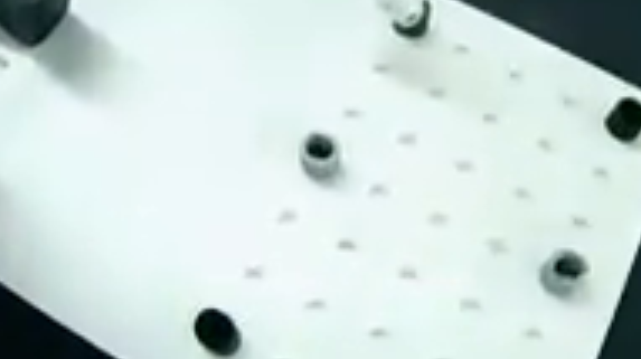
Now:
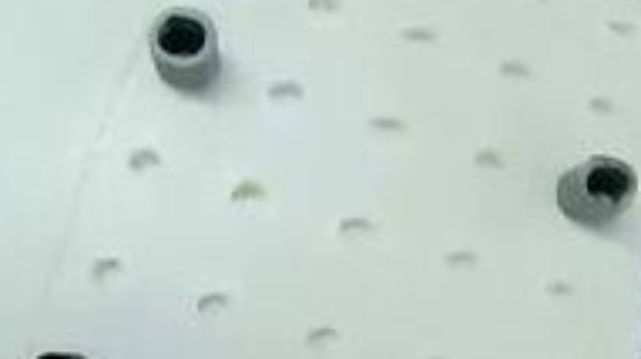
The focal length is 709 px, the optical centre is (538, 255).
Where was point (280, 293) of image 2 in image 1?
[356, 306]
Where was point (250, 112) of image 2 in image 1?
[354, 199]
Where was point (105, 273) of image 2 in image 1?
[251, 276]
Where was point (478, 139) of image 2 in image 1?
[492, 233]
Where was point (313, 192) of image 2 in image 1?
[386, 251]
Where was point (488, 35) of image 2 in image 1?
[509, 170]
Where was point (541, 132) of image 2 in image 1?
[535, 234]
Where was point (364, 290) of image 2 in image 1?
[407, 312]
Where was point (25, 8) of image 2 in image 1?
[221, 112]
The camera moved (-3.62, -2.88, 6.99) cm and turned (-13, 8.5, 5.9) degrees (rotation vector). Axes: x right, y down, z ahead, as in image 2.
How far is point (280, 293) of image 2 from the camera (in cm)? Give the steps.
Same point in image 1: (356, 306)
Lens distortion: too large to triangulate
Depth by eye ~ 11.5 cm
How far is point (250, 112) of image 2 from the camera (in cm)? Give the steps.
Same point in image 1: (354, 199)
Lens distortion: too large to triangulate
Depth by eye ~ 11.7 cm
